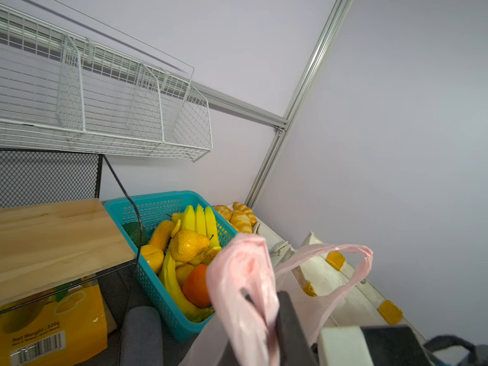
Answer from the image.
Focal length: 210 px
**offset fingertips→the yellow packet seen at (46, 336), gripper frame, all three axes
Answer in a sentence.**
The hand-frame displacement from the fingertips to the yellow packet seen at (46, 336) is 27.5 centimetres to the left, 19.5 centimetres down and 10.3 centimetres forward.

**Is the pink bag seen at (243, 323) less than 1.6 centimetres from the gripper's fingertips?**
no

